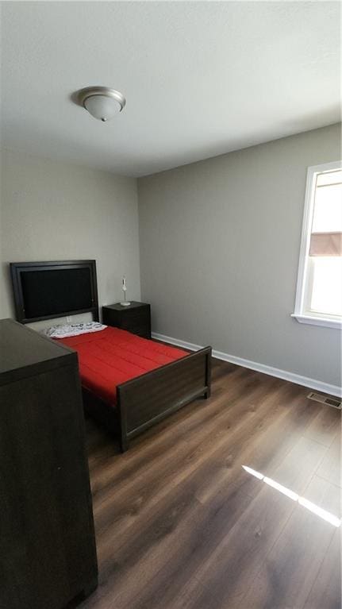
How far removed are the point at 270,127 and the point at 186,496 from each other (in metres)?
2.95

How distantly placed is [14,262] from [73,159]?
1.42m

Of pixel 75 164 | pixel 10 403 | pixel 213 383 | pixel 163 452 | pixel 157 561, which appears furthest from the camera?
pixel 75 164

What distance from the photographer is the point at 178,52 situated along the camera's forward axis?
1474 mm

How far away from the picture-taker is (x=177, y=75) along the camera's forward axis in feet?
5.51

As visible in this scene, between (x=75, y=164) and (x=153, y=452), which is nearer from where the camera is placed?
(x=153, y=452)

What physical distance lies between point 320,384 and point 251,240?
5.48ft

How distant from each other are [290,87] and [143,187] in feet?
8.67

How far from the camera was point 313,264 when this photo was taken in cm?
271

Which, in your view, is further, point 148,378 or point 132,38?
point 148,378

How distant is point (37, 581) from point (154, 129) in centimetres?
298

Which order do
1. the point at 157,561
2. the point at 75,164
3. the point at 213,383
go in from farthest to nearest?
1. the point at 75,164
2. the point at 213,383
3. the point at 157,561

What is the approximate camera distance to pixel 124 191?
4078mm

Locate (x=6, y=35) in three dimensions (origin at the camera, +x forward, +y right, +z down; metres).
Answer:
(1.34, -0.81, -1.33)

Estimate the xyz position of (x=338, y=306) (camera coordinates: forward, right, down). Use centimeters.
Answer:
(263, 162, 2)

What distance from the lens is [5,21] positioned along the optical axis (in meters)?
1.27

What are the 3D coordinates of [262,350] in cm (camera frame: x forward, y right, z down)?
(315, 106, 53)

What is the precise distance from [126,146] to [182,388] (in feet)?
8.20

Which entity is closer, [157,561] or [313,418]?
[157,561]

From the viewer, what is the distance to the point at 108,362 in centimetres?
252

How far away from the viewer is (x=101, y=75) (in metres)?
1.66

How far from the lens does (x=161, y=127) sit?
7.88 feet

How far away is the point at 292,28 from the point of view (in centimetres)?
135
